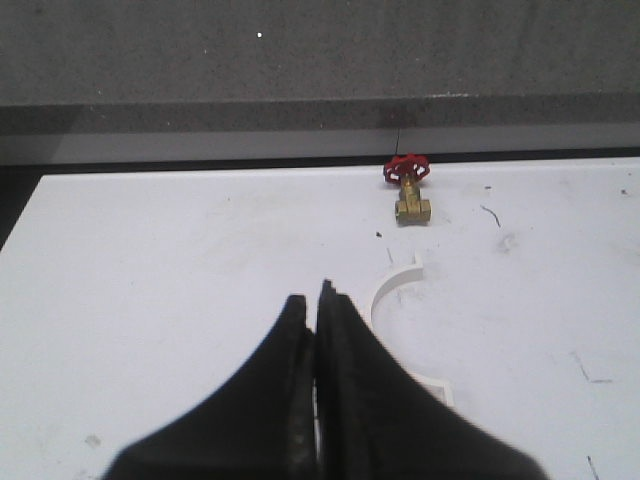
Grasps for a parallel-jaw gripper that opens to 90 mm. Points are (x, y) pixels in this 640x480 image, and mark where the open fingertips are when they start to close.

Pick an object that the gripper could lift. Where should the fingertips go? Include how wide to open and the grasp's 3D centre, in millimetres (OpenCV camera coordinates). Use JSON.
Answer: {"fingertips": [[382, 270], [399, 291]], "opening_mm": 28, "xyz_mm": [66, 59, 463]}

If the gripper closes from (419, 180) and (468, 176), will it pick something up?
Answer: No

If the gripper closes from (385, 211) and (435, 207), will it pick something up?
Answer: Yes

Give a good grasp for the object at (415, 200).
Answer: [[380, 198], [447, 215]]

